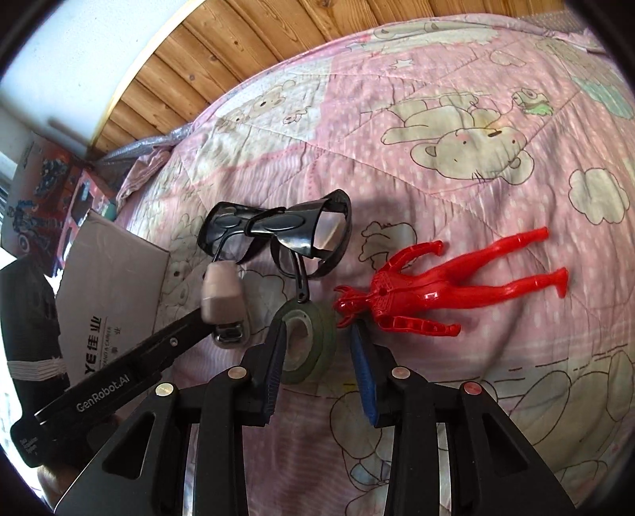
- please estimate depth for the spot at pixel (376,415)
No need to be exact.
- Approx. 7 centimetres
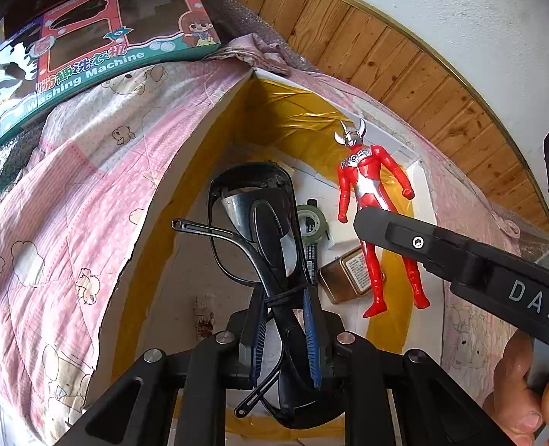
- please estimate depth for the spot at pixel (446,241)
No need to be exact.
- Approx. 7 centimetres
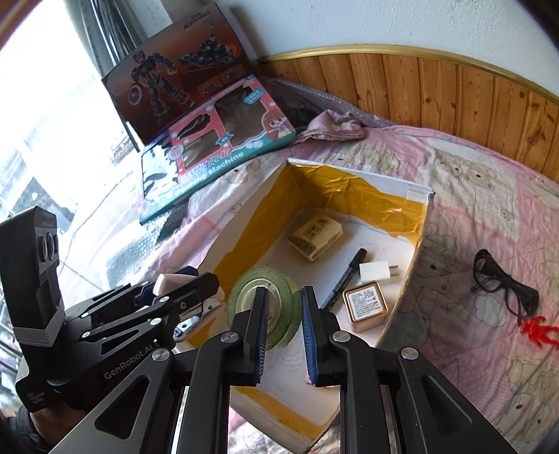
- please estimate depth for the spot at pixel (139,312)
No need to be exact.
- Approx. 11 centimetres
